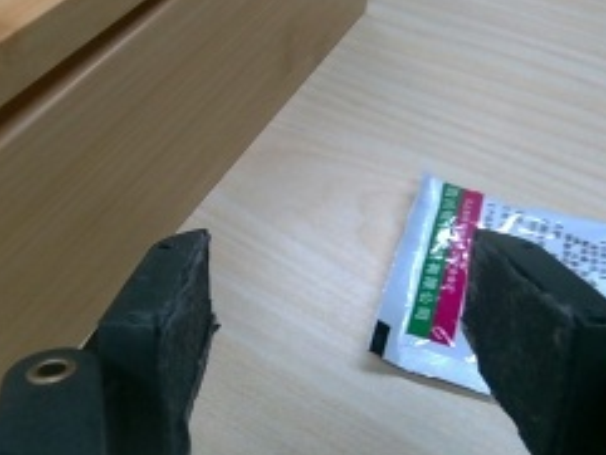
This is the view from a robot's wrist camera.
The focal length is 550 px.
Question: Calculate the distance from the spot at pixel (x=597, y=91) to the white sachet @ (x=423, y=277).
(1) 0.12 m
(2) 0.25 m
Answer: (1)

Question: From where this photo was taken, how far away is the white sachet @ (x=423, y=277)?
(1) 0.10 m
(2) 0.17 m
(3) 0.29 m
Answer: (2)

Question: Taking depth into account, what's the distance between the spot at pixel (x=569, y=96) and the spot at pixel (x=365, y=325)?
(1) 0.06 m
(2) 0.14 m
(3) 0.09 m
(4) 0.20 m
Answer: (2)

